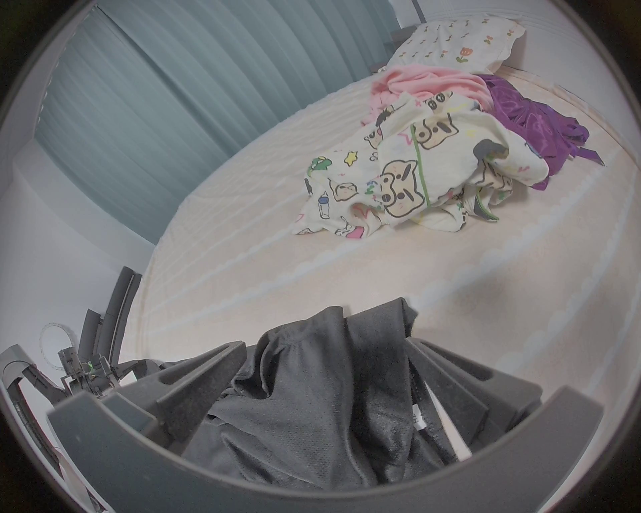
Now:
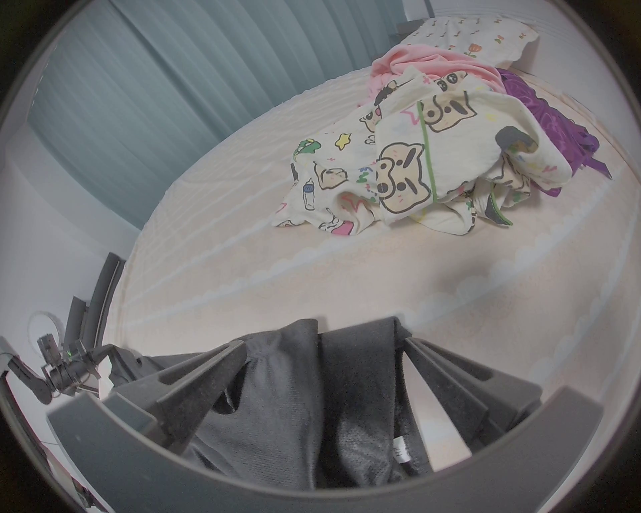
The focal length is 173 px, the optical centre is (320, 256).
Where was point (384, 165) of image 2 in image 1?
[386, 179]
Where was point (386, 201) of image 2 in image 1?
[389, 208]
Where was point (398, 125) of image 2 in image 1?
[396, 145]
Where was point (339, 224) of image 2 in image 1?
[352, 229]
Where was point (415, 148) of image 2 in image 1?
[410, 164]
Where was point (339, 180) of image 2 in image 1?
[351, 193]
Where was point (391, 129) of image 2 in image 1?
[390, 148]
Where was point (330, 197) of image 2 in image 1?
[344, 208]
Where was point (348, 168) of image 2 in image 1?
[357, 182]
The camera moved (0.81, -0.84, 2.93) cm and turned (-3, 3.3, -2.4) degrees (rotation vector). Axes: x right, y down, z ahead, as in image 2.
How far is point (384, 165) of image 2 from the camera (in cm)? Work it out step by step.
In image 1: (386, 179)
Lens distortion: too large to triangulate
Depth by eye ~ 11.3 cm
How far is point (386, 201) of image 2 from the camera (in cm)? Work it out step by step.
In image 1: (389, 208)
Lens distortion: small
With the camera's turn undone = (389, 208) rotated by (3, -3.3, 2.4) degrees = (381, 202)
Disparity in x = 381 - 386 = -5 px, too small to triangulate
Depth by eye ~ 11.5 cm
